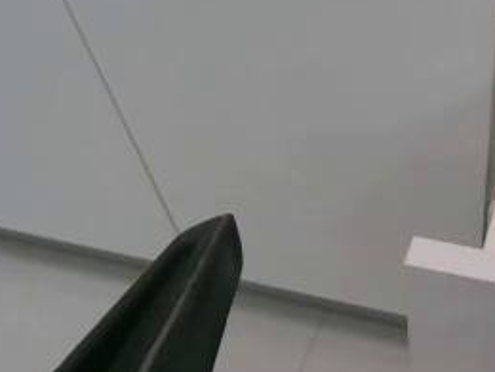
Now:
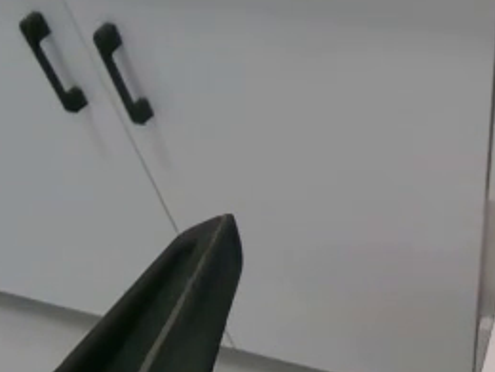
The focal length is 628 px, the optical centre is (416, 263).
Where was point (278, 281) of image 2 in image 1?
[238, 156]
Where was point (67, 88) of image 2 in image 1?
out of view
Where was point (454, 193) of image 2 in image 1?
out of view
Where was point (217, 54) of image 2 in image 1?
out of view
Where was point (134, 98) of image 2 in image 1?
out of view
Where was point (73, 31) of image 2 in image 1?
out of view
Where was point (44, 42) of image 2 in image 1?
out of view
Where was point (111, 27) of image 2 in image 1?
out of view
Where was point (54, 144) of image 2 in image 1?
out of view
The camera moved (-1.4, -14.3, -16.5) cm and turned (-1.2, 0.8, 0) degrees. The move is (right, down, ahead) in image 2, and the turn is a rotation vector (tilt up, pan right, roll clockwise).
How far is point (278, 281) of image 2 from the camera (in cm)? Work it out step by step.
Match in image 1: (238, 156)
Lens distortion: small
With the camera's turn undone = (238, 156) rotated by (1.2, -0.8, 0) degrees = (228, 142)
Disparity in y = 142 - 281 = -139 px
Pixels from centre = 142 - 263 = -121 px
Depth = (focal length * move down - pixels from centre * move ahead) / disparity = (628 * (-14.3) - (-121) * (-16.5)) / (-139) = (-8980.4 - 1996.5) / (-139) = -10976.9 / (-139) = 79.0 cm
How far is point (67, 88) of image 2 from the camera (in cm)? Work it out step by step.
Match in image 1: out of view, so can't triangulate
Estimated depth ~ 61.6 cm
